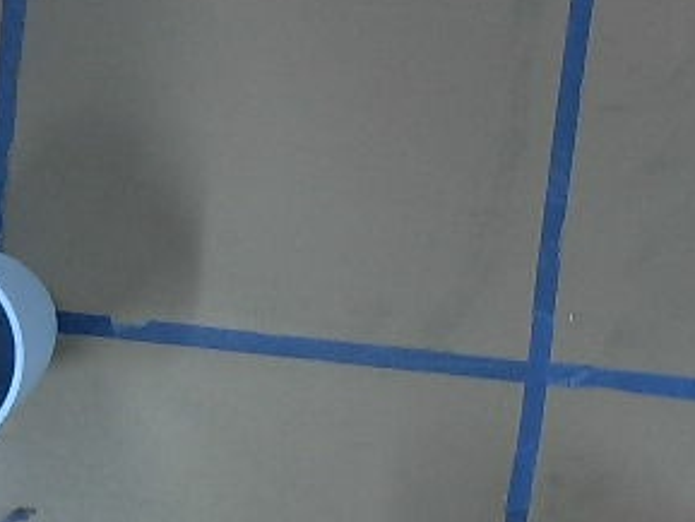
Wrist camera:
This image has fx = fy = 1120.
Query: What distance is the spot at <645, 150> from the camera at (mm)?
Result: 493 millimeters
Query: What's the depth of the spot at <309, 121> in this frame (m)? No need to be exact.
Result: 0.49 meters
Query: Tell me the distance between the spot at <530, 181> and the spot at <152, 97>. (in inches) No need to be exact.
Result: 7 inches
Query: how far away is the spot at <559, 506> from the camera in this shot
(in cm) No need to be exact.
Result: 50 centimeters
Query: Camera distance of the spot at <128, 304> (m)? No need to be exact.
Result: 0.49 meters
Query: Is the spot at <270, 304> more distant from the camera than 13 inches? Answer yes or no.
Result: yes
